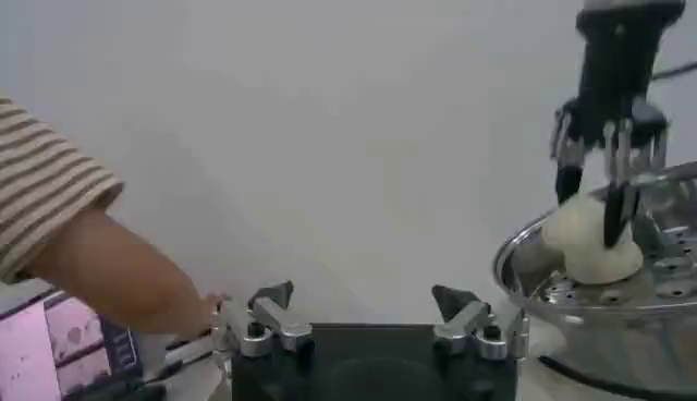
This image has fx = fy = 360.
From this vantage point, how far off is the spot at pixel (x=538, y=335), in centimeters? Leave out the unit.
29.5
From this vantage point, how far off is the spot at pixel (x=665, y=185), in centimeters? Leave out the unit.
41.7
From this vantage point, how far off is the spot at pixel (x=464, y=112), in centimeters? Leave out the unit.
63.1
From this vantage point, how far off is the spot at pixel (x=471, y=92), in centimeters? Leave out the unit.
62.3
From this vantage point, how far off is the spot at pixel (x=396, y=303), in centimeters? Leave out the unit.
71.2
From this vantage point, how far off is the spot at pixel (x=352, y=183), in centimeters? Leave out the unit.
68.1
